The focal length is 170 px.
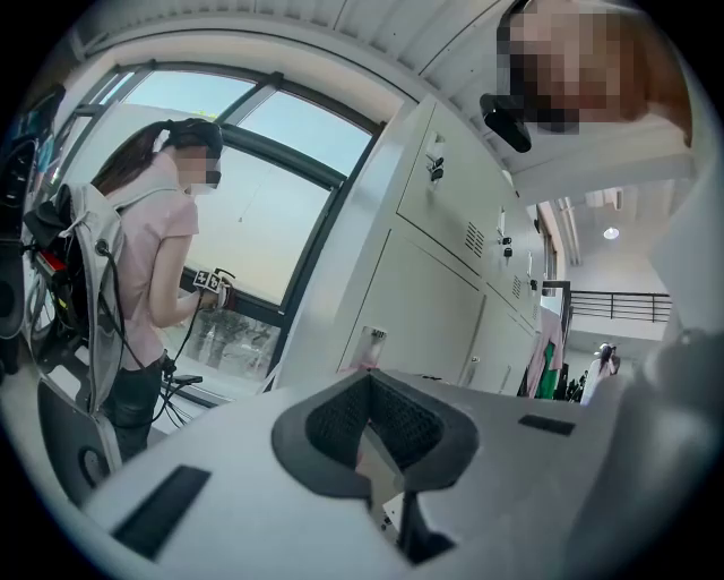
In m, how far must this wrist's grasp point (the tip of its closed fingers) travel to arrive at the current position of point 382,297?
0.142

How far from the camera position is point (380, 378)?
93 millimetres

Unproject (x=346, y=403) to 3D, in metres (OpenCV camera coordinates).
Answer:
(-0.009, 0.062, 0.081)

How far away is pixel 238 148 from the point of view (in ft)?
2.254

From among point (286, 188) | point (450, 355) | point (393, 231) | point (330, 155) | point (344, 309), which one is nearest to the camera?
point (344, 309)

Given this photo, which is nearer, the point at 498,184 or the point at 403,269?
the point at 403,269

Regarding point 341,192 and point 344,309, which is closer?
point 344,309

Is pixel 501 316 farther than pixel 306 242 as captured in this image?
No

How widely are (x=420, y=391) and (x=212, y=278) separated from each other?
3.311 ft

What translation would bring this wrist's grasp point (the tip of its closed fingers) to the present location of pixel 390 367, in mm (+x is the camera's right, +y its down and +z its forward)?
(34, 73, 144)

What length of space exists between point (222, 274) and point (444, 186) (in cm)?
99.2

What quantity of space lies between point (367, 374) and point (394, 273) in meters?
0.177

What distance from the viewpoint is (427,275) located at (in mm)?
280

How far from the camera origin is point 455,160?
32.3 cm

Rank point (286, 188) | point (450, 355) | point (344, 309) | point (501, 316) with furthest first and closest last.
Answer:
1. point (286, 188)
2. point (501, 316)
3. point (450, 355)
4. point (344, 309)

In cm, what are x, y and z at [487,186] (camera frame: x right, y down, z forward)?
(34.7, -28.6, 38.1)

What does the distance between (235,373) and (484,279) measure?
149.8 cm

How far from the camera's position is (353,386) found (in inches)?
3.44

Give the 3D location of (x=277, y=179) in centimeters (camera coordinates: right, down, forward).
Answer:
(-48.0, -60.0, 80.1)

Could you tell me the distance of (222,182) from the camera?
678 mm

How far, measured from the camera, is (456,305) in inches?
12.34

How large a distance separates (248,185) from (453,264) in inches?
40.89

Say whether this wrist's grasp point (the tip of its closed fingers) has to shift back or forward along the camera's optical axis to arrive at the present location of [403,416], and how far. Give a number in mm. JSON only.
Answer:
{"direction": "back", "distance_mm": 36}

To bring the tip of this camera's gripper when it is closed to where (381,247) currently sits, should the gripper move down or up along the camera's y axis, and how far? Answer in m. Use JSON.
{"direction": "up", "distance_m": 0.111}

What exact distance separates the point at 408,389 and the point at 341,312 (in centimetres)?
15.2

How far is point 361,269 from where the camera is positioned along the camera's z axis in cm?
23.1

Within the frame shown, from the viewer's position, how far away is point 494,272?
383mm
